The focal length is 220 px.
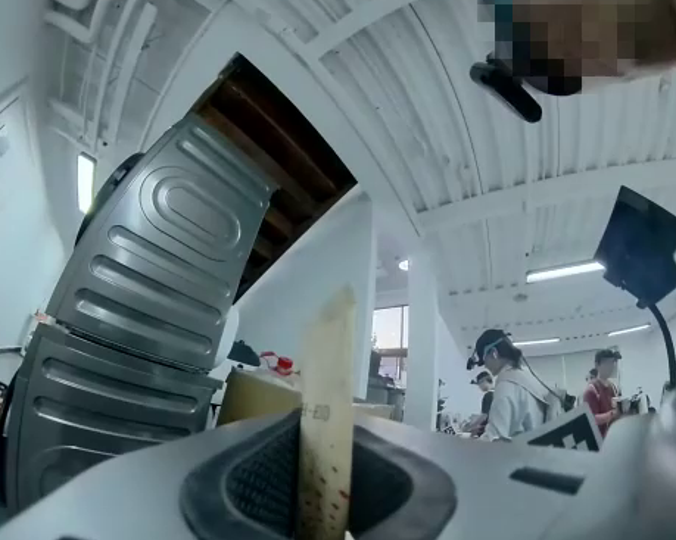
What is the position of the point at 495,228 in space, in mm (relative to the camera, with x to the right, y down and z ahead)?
(1816, -516, 2359)

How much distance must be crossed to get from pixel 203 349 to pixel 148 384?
185 mm

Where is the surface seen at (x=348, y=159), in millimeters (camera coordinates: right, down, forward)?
(86, -812, 1591)

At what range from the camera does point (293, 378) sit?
2.600 feet

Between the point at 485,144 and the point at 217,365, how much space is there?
228.0 cm

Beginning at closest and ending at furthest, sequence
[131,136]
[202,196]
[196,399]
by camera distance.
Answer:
1. [196,399]
2. [202,196]
3. [131,136]

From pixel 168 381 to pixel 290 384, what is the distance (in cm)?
43.3

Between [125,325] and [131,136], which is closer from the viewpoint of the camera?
[125,325]

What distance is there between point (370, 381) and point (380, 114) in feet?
6.242

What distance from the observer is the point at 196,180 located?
0.637 metres

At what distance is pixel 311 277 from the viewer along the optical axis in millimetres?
1842

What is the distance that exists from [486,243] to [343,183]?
76.22 inches

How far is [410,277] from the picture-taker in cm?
237.6

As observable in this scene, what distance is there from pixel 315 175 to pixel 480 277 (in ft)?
9.637

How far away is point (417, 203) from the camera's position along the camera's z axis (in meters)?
2.236

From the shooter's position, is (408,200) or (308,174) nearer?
(308,174)

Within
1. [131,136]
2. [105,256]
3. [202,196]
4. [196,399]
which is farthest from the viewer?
[131,136]

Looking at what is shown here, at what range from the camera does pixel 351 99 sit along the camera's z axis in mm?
1325

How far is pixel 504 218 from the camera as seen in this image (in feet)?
7.229

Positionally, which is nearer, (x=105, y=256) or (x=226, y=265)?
(x=105, y=256)

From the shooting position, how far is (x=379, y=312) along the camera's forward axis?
155.05 inches

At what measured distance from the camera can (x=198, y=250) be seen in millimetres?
601

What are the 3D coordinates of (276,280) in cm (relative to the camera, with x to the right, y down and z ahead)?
(-60.7, 9.4, 213.2)
